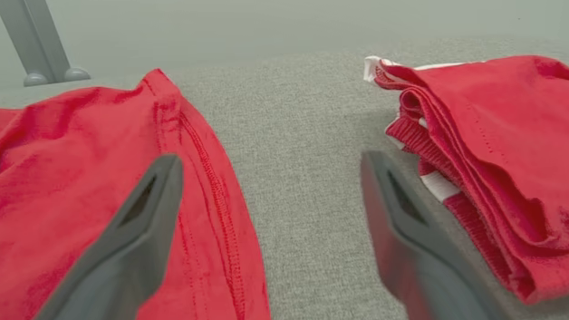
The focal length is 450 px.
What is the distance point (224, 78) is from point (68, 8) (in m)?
0.397

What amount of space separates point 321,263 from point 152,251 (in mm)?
150

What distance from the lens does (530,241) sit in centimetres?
18.3

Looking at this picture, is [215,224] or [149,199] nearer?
[149,199]

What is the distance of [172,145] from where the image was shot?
28.9 cm

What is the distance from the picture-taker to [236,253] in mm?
227

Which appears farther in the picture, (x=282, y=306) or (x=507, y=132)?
(x=507, y=132)

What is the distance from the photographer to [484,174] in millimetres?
202

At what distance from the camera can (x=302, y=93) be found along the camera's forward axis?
355 mm

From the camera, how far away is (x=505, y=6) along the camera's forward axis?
71.9 centimetres

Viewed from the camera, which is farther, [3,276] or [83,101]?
[83,101]

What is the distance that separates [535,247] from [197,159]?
0.186 metres

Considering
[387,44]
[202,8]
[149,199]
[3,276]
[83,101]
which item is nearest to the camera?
[149,199]

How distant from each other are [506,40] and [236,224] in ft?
1.155

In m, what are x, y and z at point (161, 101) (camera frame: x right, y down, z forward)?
(-0.089, -0.042, 0.318)

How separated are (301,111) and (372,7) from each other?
16.97 inches

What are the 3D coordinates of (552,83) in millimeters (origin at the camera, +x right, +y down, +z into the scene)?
(172, -49, 296)

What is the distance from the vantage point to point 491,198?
0.660 feet

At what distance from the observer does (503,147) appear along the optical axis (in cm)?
21.5

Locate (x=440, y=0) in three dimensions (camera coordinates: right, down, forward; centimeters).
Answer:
(24.3, -24.9, 70.0)

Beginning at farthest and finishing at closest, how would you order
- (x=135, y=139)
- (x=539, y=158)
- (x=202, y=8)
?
1. (x=202, y=8)
2. (x=135, y=139)
3. (x=539, y=158)

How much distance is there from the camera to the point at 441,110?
226 millimetres

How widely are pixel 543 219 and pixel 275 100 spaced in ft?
0.687
